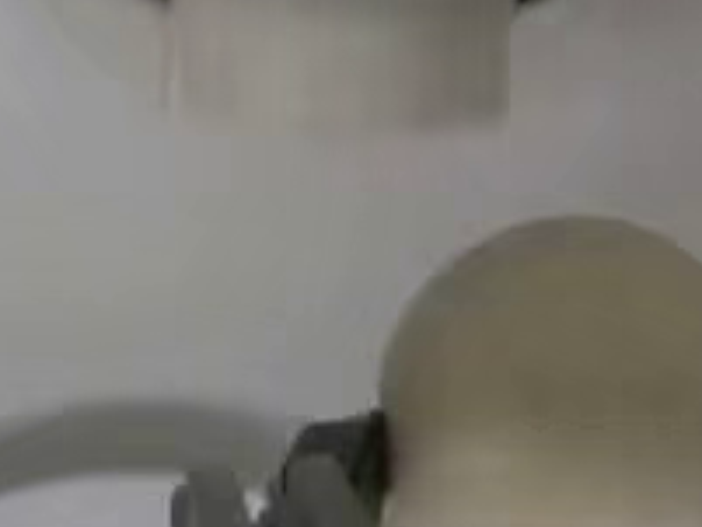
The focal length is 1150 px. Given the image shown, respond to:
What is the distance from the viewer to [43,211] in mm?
480

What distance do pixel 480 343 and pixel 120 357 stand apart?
0.910ft

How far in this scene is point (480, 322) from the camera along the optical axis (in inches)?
8.98

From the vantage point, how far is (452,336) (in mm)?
229

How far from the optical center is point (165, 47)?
1.615 feet

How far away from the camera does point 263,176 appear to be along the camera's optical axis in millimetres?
491

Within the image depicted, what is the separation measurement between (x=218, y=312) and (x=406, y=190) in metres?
0.094

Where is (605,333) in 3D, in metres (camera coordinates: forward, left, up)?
(0.221, -0.050, -0.014)

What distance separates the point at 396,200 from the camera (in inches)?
19.51

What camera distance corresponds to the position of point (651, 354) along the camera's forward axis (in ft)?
0.712

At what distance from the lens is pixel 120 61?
489mm

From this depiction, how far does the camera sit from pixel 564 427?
21.6 cm

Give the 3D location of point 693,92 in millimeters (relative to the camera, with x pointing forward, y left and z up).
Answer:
(515, -161, 80)

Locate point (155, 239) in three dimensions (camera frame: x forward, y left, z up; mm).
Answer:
(484, 77, 11)
